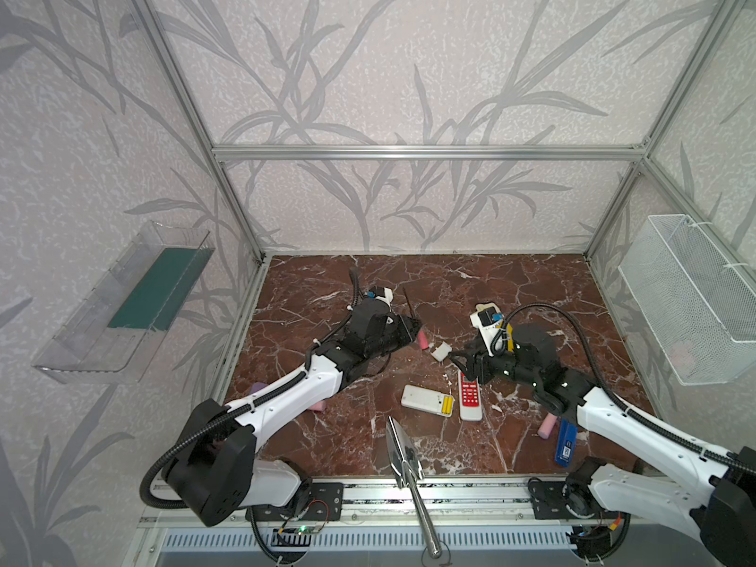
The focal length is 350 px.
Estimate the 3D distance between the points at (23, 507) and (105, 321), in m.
0.299
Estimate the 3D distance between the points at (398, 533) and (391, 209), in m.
0.883
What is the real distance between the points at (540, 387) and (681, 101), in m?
0.801
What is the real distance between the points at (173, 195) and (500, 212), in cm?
94.0
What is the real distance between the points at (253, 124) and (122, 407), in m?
0.729
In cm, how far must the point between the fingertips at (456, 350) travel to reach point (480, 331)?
10.7
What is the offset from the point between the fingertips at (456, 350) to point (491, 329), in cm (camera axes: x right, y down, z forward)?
6.0, -5.9, -8.7
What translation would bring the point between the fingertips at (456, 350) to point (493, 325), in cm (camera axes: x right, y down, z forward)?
6.3, -6.8, -9.5
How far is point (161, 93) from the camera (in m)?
0.806
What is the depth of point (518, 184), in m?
1.083
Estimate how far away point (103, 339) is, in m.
0.646
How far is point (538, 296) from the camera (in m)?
1.140
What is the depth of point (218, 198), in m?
1.043
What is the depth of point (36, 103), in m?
0.536
